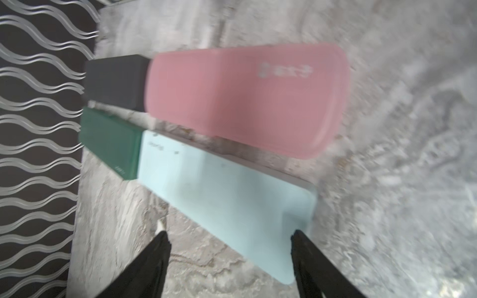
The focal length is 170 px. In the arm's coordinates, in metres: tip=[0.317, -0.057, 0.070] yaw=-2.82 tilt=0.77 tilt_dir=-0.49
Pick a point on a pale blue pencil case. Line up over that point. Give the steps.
Pale blue pencil case: pixel (249, 203)
Where the gripper would land: (257, 223)
Gap right in the image ≈ -0.006 m
Gap up in the image ≈ 0.013 m
Image right, in the arm's axes = (cos(yaw), sin(yaw)) = (cos(-2.82), sin(-2.82)) = (-0.949, -0.316)
Image up, in the arm's axes = (-sin(yaw), cos(yaw)) = (0.316, -0.949)
Move = gap right × image right + gap up × image up = -0.006 × (-0.949, -0.316) + 0.013 × (0.316, -0.949) = (0.010, -0.010) m
Target = tip + move = (0.317, -0.057) + (0.010, -0.010) = (0.327, -0.067) m
Distance to move = √(0.010² + (-0.010)²) = 0.014 m
Lined up before moving (within 0.02 m)? 0.014 < 0.02, so yes
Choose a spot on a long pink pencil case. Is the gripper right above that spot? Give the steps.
Long pink pencil case: pixel (264, 96)
Where the gripper would land: (257, 223)
Gap right in the image ≈ 0.004 m
Gap up in the image ≈ 0.089 m
Image right, in the arm's axes = (cos(yaw), sin(yaw)) = (cos(-2.82), sin(-2.82)) = (-0.949, -0.316)
Image up, in the arm's axes = (-sin(yaw), cos(yaw)) = (0.316, -0.949)
Move = gap right × image right + gap up × image up = 0.004 × (-0.949, -0.316) + 0.089 × (0.316, -0.949) = (0.024, -0.086) m
Target = tip + move = (0.317, -0.057) + (0.024, -0.086) = (0.341, -0.143) m
Distance to move = √(0.024² + (-0.086)²) = 0.089 m
Lined up (within 0.02 m)? 0.089 ≥ 0.02, so no
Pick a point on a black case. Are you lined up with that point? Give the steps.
Black case: pixel (115, 80)
Where the gripper would land: (257, 223)
Gap right in the image ≈ -0.224 m
Gap up in the image ≈ 0.150 m
Image right, in the arm's axes = (cos(yaw), sin(yaw)) = (cos(-2.82), sin(-2.82)) = (-0.949, -0.316)
Image up, in the arm's axes = (-sin(yaw), cos(yaw)) = (0.316, -0.949)
Move = gap right × image right + gap up × image up = -0.224 × (-0.949, -0.316) + 0.150 × (0.316, -0.949) = (0.260, -0.072) m
Target = tip + move = (0.317, -0.057) + (0.260, -0.072) = (0.577, -0.129) m
Distance to move = √(0.260² + (-0.072)²) = 0.270 m
Lined up (within 0.02 m)? 0.270 ≥ 0.02, so no
